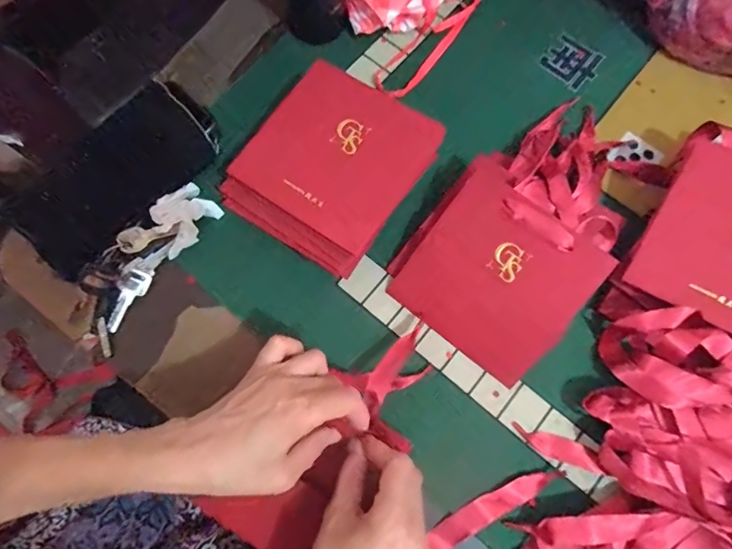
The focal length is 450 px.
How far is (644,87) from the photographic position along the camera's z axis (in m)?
0.473

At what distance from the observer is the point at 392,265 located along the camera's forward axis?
1.382 ft

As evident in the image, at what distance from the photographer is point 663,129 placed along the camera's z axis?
462 mm

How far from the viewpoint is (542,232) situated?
1.232ft

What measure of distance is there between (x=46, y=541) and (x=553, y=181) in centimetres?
55.5

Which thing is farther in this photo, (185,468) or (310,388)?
(310,388)

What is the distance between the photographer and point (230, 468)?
284mm

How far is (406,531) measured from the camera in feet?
0.941

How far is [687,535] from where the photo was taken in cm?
34.6

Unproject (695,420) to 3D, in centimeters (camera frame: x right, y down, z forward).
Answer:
(25.9, 11.5, 35.2)

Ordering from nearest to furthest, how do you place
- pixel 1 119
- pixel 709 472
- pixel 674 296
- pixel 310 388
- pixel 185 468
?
pixel 185 468 → pixel 310 388 → pixel 709 472 → pixel 674 296 → pixel 1 119

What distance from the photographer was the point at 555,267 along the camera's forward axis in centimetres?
37.8

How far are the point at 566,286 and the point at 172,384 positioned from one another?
0.357 metres

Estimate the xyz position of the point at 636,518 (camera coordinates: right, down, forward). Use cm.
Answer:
(20.6, 18.6, 34.0)

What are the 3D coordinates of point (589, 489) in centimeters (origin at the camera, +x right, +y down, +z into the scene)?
(18.3, 17.6, 36.6)

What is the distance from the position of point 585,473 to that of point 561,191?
0.240 metres

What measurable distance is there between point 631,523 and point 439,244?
10.33 inches

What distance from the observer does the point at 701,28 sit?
1.441 ft

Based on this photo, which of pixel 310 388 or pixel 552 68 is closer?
pixel 310 388

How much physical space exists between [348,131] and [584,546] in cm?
38.5

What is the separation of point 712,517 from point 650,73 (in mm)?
422

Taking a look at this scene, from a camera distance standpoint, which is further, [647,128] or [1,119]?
[1,119]

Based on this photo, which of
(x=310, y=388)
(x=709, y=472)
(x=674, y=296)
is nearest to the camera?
(x=310, y=388)
